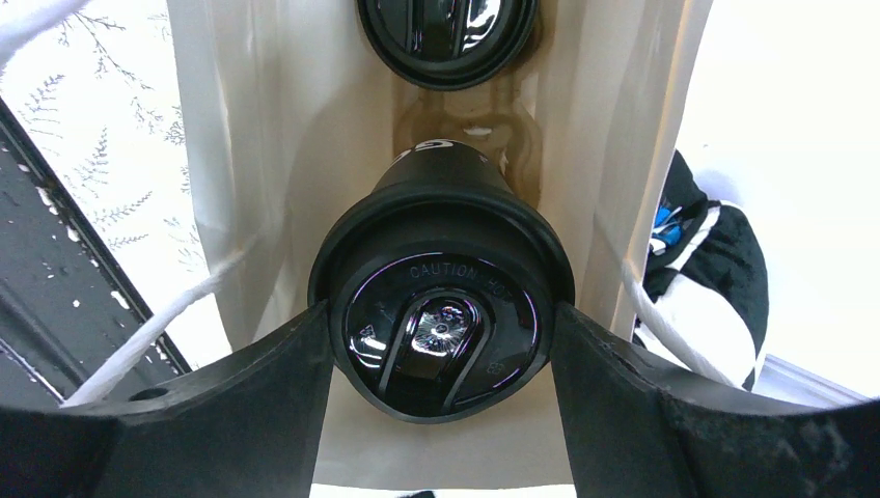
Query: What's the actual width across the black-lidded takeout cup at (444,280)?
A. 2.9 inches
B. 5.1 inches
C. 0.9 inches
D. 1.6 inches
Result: A.
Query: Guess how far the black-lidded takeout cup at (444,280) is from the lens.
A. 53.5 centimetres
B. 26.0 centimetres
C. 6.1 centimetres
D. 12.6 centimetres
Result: D.
